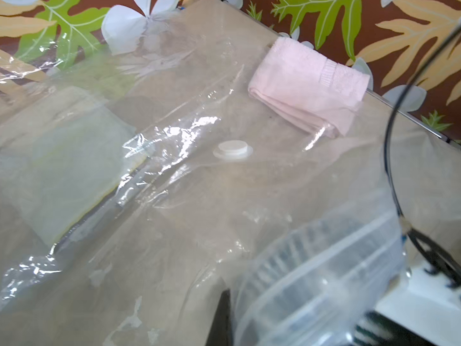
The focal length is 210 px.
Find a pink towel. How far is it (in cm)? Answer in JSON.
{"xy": [310, 88], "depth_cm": 39.2}
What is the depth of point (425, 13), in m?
0.370
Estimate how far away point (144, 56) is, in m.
0.440
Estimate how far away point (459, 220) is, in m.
0.342
